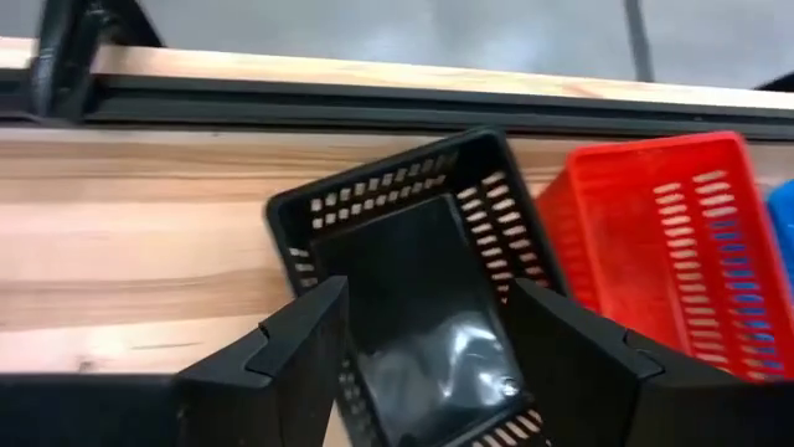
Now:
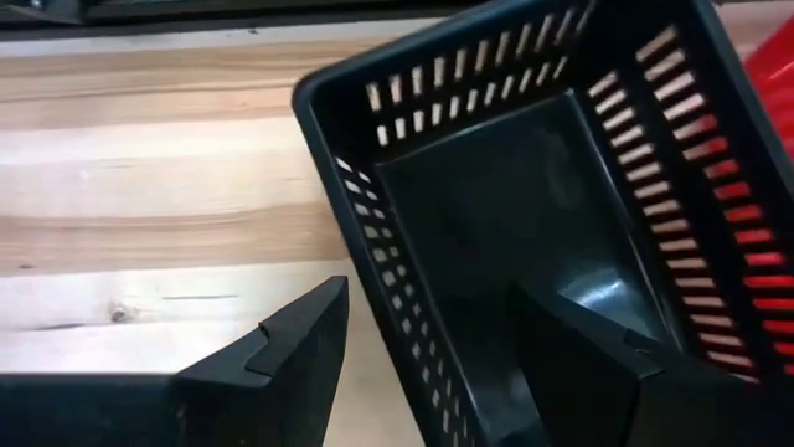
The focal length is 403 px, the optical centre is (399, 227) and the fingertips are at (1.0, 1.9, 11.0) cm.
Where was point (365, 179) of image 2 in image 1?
[305, 255]
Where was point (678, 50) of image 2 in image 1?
[504, 185]
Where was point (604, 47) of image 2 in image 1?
[466, 172]
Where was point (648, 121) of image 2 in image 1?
[492, 221]
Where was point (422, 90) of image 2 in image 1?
[347, 198]
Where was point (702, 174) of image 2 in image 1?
[520, 258]
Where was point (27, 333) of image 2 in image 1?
out of view
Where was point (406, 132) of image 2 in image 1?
[335, 220]
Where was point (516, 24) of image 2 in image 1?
[409, 165]
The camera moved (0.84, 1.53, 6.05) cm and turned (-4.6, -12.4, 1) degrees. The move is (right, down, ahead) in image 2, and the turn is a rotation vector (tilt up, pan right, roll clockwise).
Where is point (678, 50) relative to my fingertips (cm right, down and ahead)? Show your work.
In image 1: (504, 185)
Lens distortion: small
With the camera's turn undone = (504, 185) rotated by (4.6, 12.4, -1) degrees = (605, 144)
Parallax in y = 144 - 50 = 94 px
Pixels from centre = 144 - 227 = -83 px
Depth = (focal length * move down - pixels from centre * move ahead) / parallax = (403 * 1.53 - (-83) * 6.05) / 94 = (616.59 - (-502.15)) / 94 = 1118.74 / 94 = 11.9 cm
Right of the camera = (x - centre x) * depth / focal length = (678 - 399) * 11.9 / 403 = 8.2 cm
Down from the camera = (y - centre y) * depth / focal length = (50 - 227) * 11.9 / 403 = -5.2 cm
Offset = (right, down, depth) - fingertips = (8.2, -5.2, 11.9) - (1.0, 1.9, 11.0) = (7.2, -7.1, 0.9) cm
Is that point where the fingertips would close? no
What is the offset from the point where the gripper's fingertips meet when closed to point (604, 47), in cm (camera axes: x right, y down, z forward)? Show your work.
In image 1: (466, 172)
Lens distortion: small
With the camera's turn undone = (466, 172) rotated by (4.6, 12.4, -1) degrees = (561, 132)
Parallax in y = 132 - 47 = 85 px
Pixels from centre = 132 - 227 = -95 px
Depth = (focal length * move down - pixels from centre * move ahead) / parallax = (403 * 1.53 - (-95) * 6.05) / 85 = (616.59 - (-574.75)) / 85 = 1191.34 / 85 = 14.0 cm
Right of the camera = (x - centre x) * depth / focal length = (604 - 399) * 14.0 / 403 = 7.1 cm
Down from the camera = (y - centre y) * depth / focal length = (47 - 227) * 14.0 / 403 = -6.3 cm
Offset = (right, down, depth) - fingertips = (7.1, -6.3, 14.0) - (1.0, 1.9, 11.0) = (6.1, -8.2, 3.0) cm
Is that point where the fingertips would close? no
